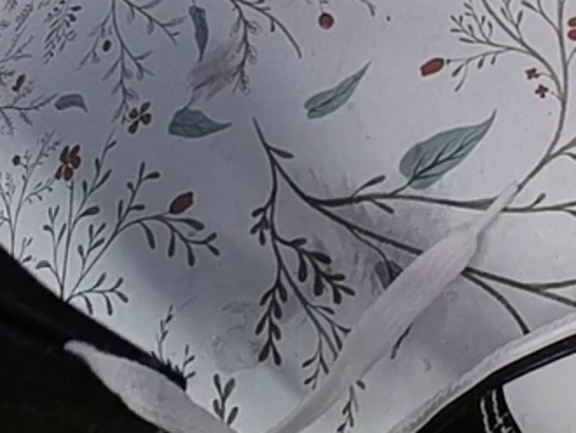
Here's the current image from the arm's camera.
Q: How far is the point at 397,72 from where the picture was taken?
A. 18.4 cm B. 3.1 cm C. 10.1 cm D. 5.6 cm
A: A
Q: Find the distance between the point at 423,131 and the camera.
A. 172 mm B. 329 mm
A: A
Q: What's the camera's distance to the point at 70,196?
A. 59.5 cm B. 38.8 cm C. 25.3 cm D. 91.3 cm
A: C
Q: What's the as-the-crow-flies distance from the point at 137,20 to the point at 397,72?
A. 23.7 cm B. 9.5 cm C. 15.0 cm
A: C
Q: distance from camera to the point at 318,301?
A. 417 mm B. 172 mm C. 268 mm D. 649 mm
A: B
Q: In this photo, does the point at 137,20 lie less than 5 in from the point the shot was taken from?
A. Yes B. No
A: B
